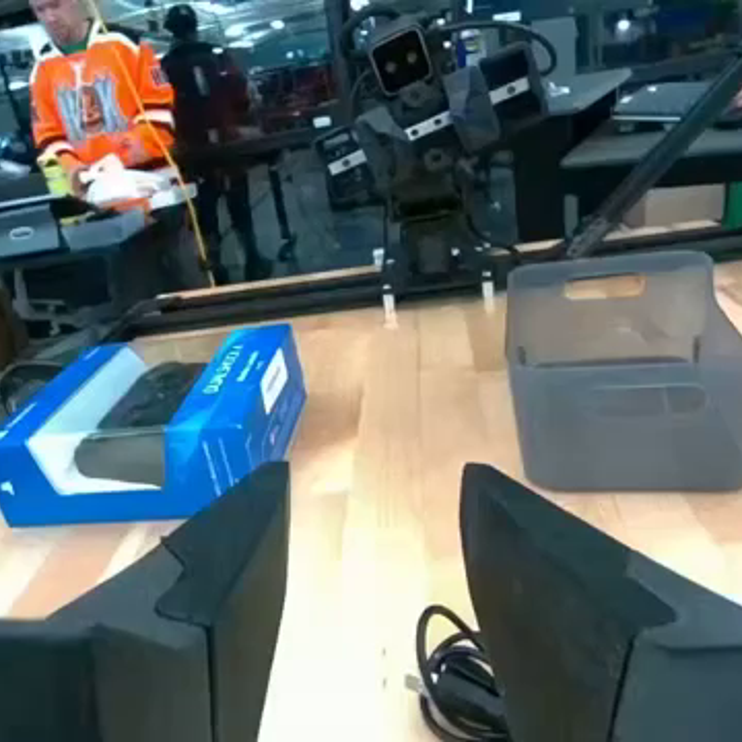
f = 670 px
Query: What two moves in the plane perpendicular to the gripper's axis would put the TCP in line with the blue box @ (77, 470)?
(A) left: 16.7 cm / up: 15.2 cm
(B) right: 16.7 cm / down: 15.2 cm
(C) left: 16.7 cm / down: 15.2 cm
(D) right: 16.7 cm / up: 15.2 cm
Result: C
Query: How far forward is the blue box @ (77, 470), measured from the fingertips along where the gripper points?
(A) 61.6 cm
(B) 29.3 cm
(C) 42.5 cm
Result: B
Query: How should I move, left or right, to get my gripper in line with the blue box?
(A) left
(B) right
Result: A
